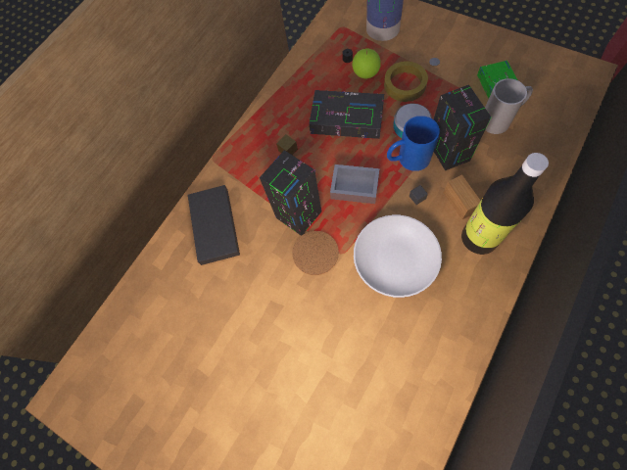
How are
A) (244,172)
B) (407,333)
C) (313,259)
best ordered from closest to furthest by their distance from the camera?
1. (407,333)
2. (313,259)
3. (244,172)

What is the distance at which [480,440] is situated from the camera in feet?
2.241

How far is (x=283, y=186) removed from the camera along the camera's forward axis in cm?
76.7

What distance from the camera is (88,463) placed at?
146.3 cm

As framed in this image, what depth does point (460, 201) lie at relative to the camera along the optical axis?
874 millimetres

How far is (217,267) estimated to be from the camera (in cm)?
91.9

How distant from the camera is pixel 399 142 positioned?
0.889 m

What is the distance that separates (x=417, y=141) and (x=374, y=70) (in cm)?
21.1

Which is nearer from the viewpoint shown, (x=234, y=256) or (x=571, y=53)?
(x=234, y=256)

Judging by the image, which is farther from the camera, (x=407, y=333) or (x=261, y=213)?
(x=261, y=213)

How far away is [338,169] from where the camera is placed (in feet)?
3.133

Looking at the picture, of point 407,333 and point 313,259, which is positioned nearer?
point 407,333

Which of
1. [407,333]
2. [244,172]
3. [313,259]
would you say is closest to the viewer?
[407,333]

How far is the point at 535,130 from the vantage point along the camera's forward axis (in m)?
0.974

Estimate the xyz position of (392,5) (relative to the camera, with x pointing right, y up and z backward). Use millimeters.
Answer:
(188, 546, -1014)

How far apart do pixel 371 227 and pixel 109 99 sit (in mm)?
692

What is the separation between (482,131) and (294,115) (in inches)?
17.37

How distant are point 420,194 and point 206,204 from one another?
0.471m

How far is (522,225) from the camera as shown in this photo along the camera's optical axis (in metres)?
0.894

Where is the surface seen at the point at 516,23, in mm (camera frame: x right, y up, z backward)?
(955, 992, -2003)

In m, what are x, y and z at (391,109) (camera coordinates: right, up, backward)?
(0.188, 0.304, -1.030)

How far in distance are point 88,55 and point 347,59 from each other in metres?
0.596

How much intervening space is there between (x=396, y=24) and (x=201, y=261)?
2.489 ft
